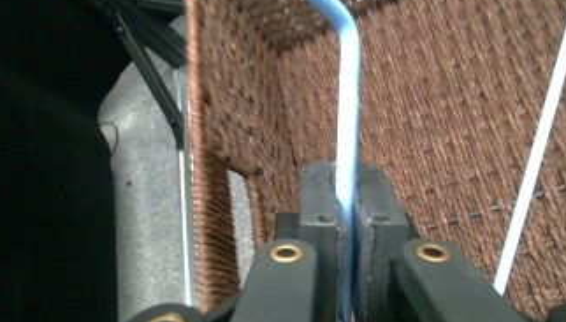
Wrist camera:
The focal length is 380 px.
Prompt: Would you say the point at <83, 180> lies more than 20 inches from where the camera is?
Response: yes

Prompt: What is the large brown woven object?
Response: A wicker basket

Prompt: Depth estimate for the point at <273, 148>, please. Answer in a sentence.
Response: The camera depth at the point at <273, 148> is 10.1 inches.

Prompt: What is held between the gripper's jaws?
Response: A light blue bent rod

Prompt: How far does the camera sit from the basket seen at <454, 136>? Answer in a sentence.
Response: Measured from the camera, the basket seen at <454, 136> is 9.5 inches away.

Prompt: Range to the point at <373, 122>? Answer in a sentence.
Response: The camera depth at the point at <373, 122> is 10.7 inches.

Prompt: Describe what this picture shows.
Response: A black gripper holds a light blue bent rod over a brown wicker basket, with a grey floor and dark material to the left.

